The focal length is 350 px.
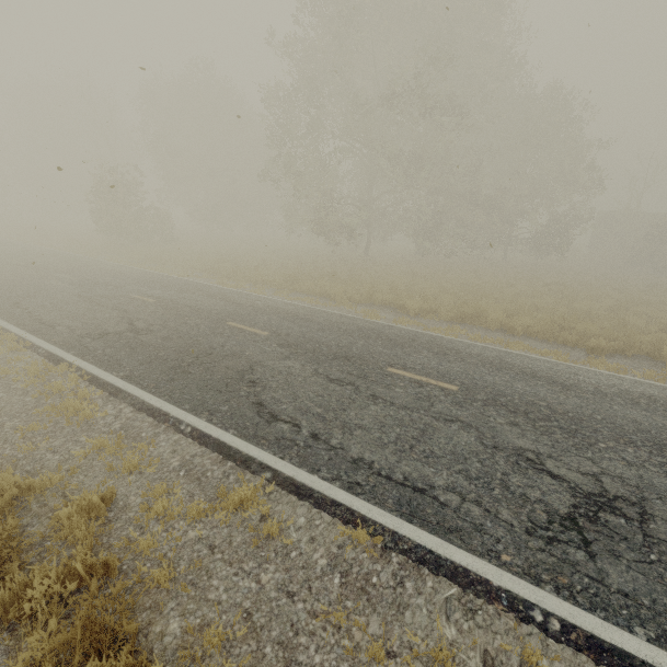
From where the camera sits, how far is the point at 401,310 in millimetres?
13797

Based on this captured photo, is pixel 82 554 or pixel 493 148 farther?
pixel 493 148

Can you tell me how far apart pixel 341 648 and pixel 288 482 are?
1.87 metres

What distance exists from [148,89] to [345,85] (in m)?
22.6

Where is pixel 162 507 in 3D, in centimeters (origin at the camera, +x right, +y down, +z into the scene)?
(-202, 206, 417)

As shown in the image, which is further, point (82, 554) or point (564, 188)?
point (564, 188)

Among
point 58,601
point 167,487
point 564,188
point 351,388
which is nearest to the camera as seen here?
point 58,601

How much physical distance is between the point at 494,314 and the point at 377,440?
27.3 feet

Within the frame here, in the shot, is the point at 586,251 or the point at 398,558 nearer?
the point at 398,558

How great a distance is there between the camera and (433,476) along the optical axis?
4.70 metres

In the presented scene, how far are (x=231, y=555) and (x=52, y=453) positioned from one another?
3.24 meters

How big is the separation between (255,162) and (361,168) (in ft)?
49.2

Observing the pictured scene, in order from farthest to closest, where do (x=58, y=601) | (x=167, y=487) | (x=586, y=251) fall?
(x=586, y=251), (x=167, y=487), (x=58, y=601)

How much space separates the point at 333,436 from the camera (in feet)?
17.7

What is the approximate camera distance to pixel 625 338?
33.6ft

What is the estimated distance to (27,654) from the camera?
7.90 ft

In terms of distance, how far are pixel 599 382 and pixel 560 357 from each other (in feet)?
6.90

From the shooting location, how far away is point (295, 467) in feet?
15.7

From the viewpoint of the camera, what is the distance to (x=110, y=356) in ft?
25.2

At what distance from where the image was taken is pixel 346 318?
1163 centimetres

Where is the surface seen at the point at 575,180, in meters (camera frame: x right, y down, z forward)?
(17.38, -11.01, 24.99)

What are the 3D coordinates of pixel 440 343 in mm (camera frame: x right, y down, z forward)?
(2991, 274, 9766)
